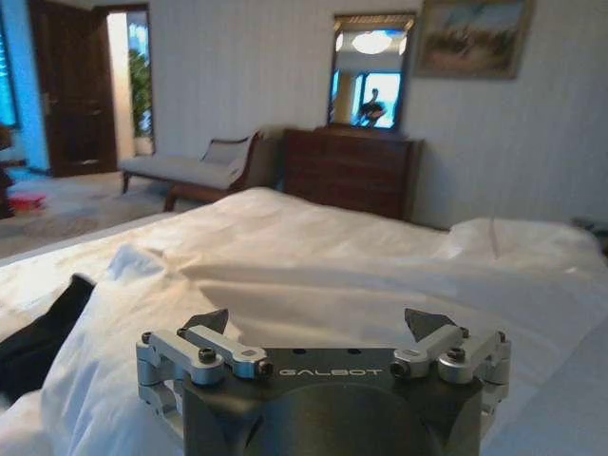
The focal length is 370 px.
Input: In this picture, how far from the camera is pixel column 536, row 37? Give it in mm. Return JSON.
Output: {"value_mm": 2789}
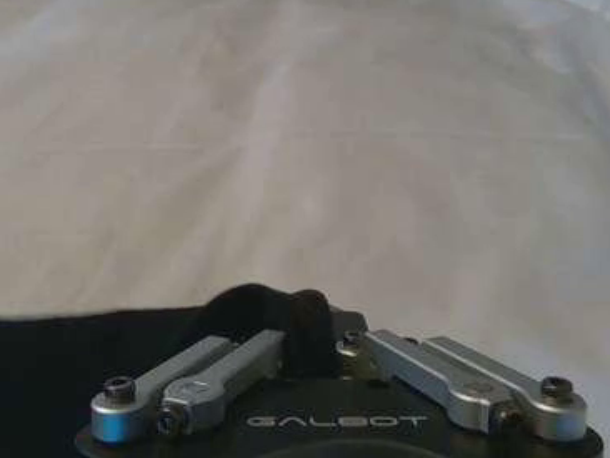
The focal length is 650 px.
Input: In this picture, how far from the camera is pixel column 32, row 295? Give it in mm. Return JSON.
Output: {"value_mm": 329}
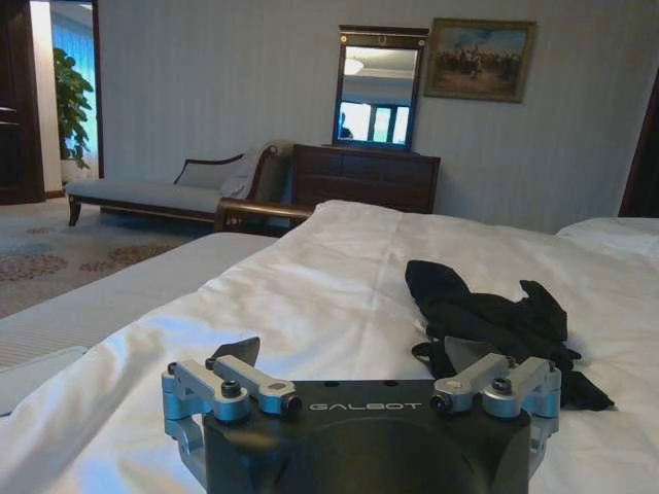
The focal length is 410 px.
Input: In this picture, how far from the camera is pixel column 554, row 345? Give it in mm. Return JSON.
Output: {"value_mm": 512}
